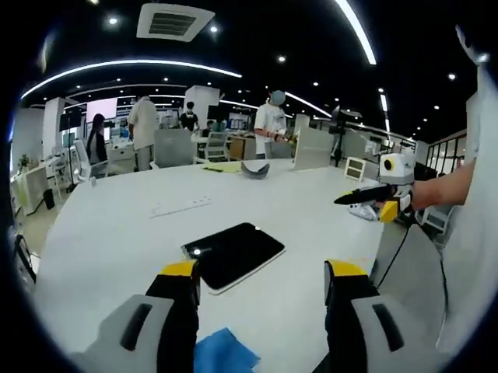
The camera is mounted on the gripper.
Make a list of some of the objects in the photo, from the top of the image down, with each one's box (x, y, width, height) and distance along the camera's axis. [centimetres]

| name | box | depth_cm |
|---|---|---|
| gray office chair | [154, 129, 41, 39] | 153.2 |
| gray office chair | [195, 132, 34, 31] | 324.0 |
| gray curved object | [241, 162, 29, 18] | 96.3 |
| white power strip | [149, 197, 63, 21] | 54.1 |
| black tablet | [182, 222, 103, 72] | 35.8 |

